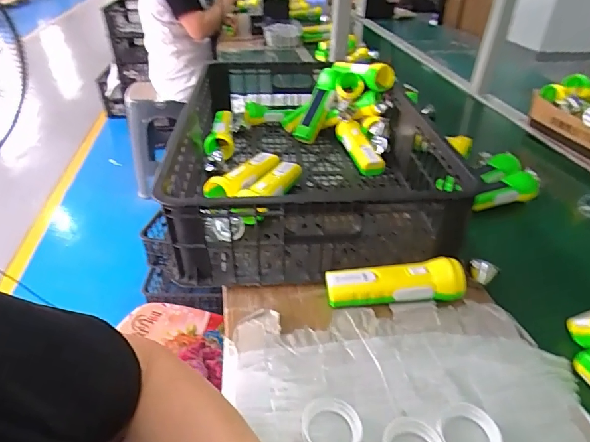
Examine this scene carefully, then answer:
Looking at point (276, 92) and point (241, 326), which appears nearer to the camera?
point (241, 326)

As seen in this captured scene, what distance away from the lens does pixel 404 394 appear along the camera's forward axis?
0.39 meters

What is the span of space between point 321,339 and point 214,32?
43.05 inches

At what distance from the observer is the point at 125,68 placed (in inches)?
64.06

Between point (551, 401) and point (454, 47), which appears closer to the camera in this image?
point (551, 401)

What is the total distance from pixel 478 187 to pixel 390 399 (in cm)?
23.8

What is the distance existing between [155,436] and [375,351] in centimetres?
24.9

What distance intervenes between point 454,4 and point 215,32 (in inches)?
43.76

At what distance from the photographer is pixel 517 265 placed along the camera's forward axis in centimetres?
79.9

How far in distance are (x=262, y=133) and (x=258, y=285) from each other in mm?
423

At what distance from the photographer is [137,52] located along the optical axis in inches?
61.06

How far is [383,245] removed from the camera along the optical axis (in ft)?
1.82

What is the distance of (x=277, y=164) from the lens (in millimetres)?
687

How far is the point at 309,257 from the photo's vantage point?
571 millimetres

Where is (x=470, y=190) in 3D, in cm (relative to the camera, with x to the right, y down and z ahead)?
(19.0, -3.3, 43.9)

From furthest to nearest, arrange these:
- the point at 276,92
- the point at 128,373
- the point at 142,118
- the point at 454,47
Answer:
1. the point at 142,118
2. the point at 454,47
3. the point at 276,92
4. the point at 128,373

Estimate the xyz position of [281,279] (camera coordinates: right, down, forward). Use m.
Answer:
(-0.018, 0.076, 0.527)

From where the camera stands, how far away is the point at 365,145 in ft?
2.38

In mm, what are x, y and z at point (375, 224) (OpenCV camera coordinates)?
(123, 6, 623)

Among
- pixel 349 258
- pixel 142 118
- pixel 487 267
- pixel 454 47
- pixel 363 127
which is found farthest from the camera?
pixel 142 118

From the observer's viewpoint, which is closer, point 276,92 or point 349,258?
point 349,258

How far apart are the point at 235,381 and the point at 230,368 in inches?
0.79

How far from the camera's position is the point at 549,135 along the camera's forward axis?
0.75 metres
